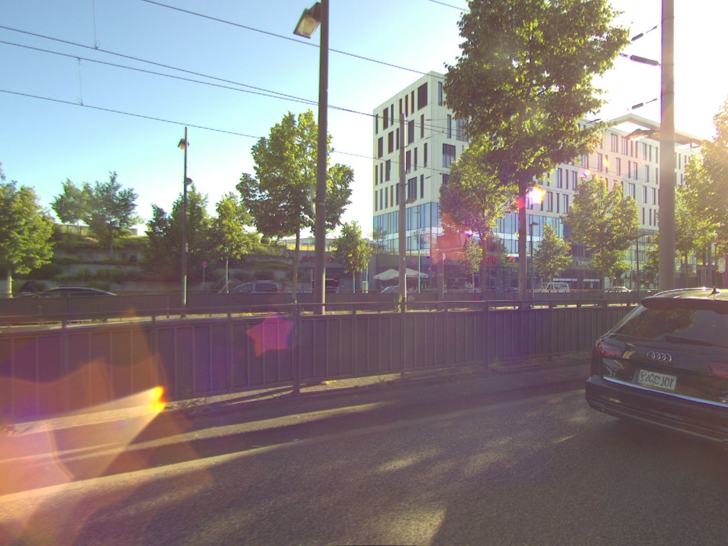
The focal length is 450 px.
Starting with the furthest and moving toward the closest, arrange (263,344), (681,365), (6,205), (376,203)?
1. (376,203)
2. (6,205)
3. (263,344)
4. (681,365)

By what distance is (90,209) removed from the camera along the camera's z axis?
131 feet

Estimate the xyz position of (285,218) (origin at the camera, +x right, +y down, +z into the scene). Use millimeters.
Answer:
(-3002, -1997, 17304)

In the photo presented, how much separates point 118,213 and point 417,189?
1235 inches

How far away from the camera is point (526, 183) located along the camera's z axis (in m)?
7.31

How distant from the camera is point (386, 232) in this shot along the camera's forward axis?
59.4 m

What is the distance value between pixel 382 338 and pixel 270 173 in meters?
11.4

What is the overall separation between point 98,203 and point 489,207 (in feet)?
113

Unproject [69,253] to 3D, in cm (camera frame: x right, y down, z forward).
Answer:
(-2437, -157, 3829)

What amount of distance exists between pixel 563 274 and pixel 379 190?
28.6m

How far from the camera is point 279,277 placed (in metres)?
46.8

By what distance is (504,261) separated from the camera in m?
57.4

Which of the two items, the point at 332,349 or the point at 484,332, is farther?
the point at 484,332

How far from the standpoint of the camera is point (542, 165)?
7.24 m

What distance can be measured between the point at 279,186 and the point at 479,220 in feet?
33.5

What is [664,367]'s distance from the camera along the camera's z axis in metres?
2.94

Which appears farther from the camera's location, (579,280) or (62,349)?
(579,280)

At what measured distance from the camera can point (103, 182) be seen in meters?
40.3

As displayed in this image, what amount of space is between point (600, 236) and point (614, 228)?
115cm

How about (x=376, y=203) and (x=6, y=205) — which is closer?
(x=6, y=205)

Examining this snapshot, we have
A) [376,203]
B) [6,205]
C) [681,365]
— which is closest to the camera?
[681,365]

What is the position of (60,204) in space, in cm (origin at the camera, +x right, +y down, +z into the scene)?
(-3164, -692, 4830)

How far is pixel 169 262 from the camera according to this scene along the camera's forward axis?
38.1 m
